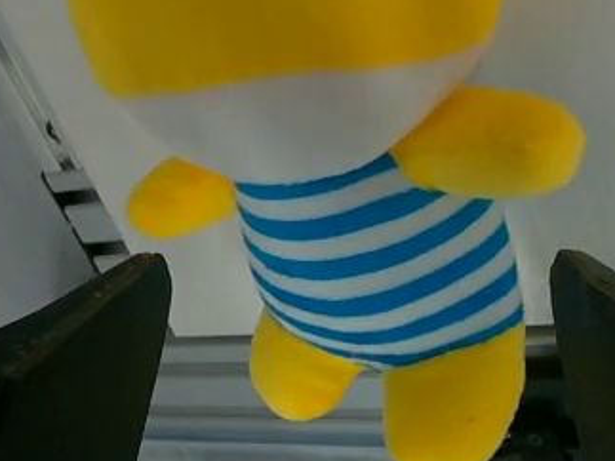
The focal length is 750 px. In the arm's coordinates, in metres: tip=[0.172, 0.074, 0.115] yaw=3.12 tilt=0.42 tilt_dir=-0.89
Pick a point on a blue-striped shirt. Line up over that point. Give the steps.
Blue-striped shirt: pixel (377, 269)
Where the gripper would land: (405, 169)
Error right in the image ~ -0.004 m
Error up in the image ~ -0.025 m
Image right, in the arm's axes = (cos(yaw), sin(yaw)) = (cos(3.12), sin(3.12)) = (-1.000, 0.022)
Image up, in the arm's axes = (-sin(yaw), cos(yaw)) = (-0.022, -1.000)
Move = error right * image right + error up * image up = -0.004 * (-1.000, 0.022) + (-0.025) * (-0.022, -1.000) = (0.005, 0.025) m
Goal = tip + move = (0.172, 0.074) + (0.005, 0.025) = (0.177, 0.099) m
Length of the move = sqrt(0.005**2 + 0.025**2) = 0.025 m
Lined up to begin with (within 0.02 m)? 0.025 >= 0.02, so no
